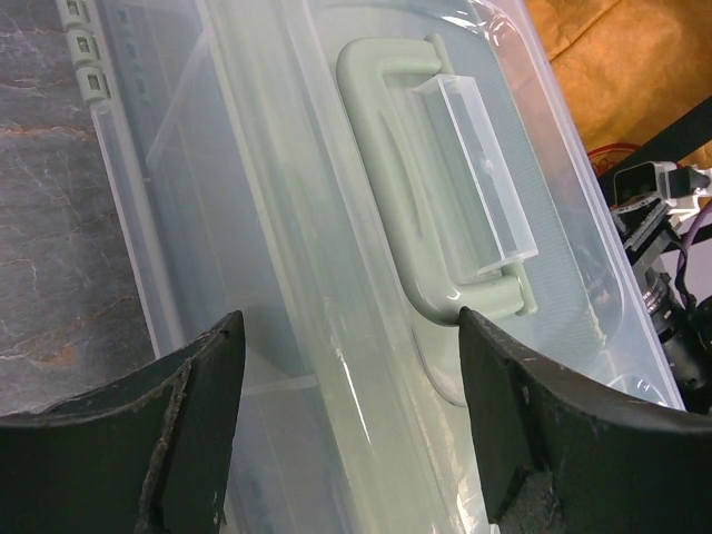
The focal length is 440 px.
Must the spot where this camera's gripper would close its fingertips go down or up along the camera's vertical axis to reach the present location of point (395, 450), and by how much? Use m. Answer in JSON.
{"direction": "down", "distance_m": 0.038}

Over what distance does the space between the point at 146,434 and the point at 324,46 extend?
15.4cm

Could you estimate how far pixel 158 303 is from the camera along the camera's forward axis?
18.2cm

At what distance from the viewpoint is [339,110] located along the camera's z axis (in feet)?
0.516

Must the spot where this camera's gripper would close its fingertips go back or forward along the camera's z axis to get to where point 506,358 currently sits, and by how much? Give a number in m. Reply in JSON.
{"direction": "back", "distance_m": 0.046}

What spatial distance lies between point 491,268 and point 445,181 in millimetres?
41

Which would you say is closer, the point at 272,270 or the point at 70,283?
the point at 272,270

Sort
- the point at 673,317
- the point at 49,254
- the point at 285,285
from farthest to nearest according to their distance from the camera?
the point at 673,317 → the point at 49,254 → the point at 285,285

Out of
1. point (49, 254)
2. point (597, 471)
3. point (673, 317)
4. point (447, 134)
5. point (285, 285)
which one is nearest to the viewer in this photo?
point (597, 471)

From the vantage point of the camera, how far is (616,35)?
392mm

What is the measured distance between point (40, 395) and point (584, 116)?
49.1cm

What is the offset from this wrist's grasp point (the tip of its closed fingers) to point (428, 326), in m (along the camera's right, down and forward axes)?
(0.026, 0.002, 0.012)

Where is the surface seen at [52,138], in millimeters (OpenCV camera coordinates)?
(-203, -85, 283)

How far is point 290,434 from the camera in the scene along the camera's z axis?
0.465 feet

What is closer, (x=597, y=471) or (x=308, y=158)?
(x=597, y=471)

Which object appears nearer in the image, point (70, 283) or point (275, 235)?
point (275, 235)

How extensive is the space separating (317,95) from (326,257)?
0.193 ft

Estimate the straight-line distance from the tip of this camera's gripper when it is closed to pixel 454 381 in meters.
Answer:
0.043

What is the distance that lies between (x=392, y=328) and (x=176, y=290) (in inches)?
3.83

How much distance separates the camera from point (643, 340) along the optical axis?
217mm

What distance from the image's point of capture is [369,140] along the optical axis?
165 millimetres

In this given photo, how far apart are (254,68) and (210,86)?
0.69 inches

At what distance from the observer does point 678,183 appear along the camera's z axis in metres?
0.329

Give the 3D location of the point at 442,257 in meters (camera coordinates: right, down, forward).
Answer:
(0.030, -0.004, 0.167)

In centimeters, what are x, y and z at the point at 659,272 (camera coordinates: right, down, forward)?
(21.3, 0.3, 31.1)

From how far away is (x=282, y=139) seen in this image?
0.144 metres

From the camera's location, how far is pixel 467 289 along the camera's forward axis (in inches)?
6.68
